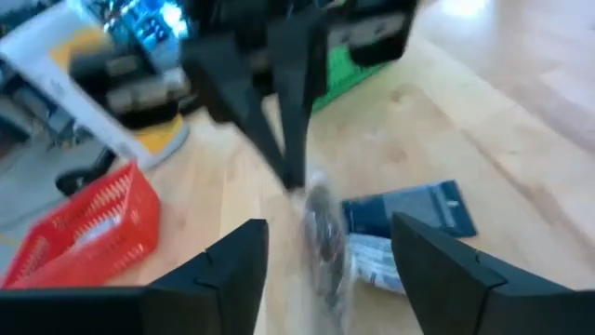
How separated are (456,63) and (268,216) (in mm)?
243

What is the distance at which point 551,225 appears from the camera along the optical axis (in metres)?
0.169

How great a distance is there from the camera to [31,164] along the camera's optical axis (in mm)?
3812

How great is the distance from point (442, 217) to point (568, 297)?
0.496 feet

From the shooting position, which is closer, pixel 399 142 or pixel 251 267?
pixel 251 267

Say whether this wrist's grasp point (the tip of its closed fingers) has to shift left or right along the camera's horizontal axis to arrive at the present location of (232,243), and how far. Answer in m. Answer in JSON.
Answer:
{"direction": "left", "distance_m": 0.028}

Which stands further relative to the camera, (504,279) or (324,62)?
(324,62)

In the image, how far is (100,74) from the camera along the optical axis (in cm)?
15.6

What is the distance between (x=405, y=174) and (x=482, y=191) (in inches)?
2.18

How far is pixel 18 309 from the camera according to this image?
36 millimetres

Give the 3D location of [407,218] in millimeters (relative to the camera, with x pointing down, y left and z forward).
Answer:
(16, -36, 100)

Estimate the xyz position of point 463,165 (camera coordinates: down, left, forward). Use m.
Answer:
(-0.004, -0.120, 0.221)

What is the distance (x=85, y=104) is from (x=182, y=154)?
0.131 meters

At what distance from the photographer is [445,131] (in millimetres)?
251

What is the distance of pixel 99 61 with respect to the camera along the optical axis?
14.7 cm

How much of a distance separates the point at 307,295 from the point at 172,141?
0.335 m

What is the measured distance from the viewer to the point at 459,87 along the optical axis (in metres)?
0.279

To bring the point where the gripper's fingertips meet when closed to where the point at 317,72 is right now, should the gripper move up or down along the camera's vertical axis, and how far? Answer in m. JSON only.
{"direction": "up", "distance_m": 0.072}

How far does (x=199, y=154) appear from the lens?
0.418 m

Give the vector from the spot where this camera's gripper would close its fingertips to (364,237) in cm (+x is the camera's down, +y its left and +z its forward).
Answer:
(2.4, -3.1, 8.2)

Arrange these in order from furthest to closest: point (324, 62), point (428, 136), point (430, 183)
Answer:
point (428, 136) > point (430, 183) > point (324, 62)

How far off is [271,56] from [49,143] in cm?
484.8

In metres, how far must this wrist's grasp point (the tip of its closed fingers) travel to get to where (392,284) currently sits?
0.087

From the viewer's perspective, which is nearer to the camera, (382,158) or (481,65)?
(382,158)

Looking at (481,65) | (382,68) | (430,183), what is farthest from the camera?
(382,68)

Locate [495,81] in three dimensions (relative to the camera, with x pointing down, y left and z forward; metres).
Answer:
(-0.079, -0.173, 0.265)

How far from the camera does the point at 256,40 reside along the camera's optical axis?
0.521 ft
